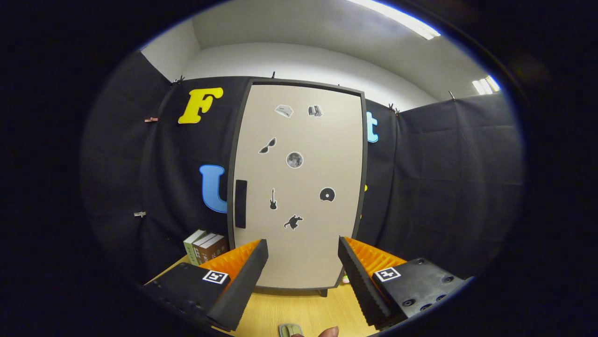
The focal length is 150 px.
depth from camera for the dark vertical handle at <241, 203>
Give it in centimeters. Around 37.4 cm.
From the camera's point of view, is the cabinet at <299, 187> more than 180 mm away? Yep.
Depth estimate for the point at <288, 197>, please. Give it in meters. Around 0.399 m.
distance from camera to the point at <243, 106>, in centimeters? Around 38.8 cm.
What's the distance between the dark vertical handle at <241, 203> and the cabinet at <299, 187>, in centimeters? Around 16.3 cm.
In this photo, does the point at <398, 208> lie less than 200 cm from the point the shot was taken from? Yep.
